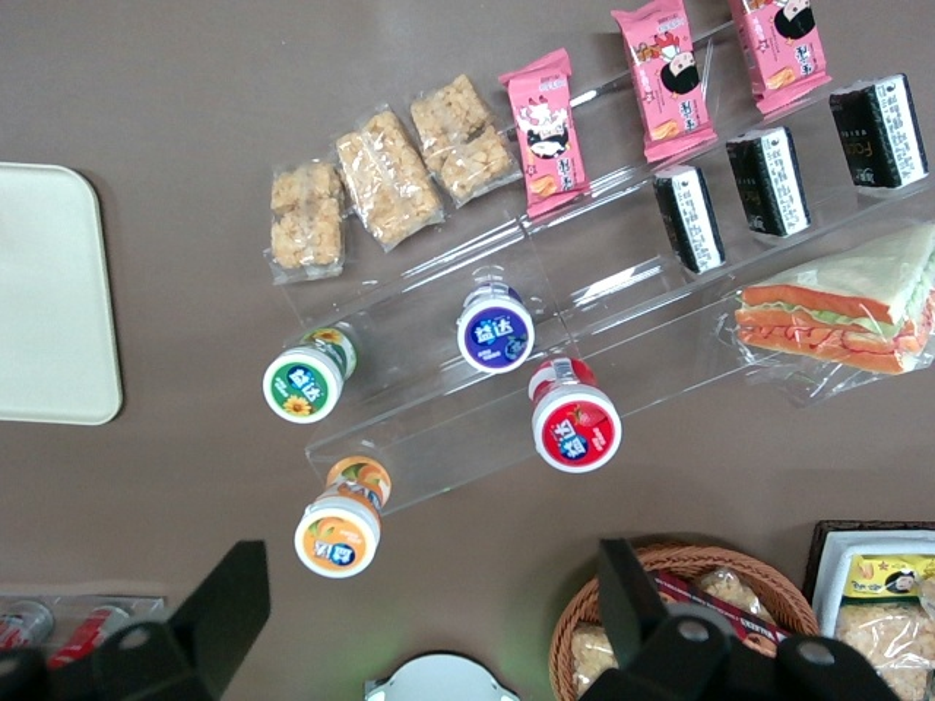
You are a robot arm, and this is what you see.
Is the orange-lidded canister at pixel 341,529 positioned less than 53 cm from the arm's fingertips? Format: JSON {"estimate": true}
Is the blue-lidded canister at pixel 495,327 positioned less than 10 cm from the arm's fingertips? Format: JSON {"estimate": false}
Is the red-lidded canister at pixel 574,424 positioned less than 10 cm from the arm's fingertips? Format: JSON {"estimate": false}
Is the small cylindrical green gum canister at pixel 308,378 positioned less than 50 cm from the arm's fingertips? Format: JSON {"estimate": true}
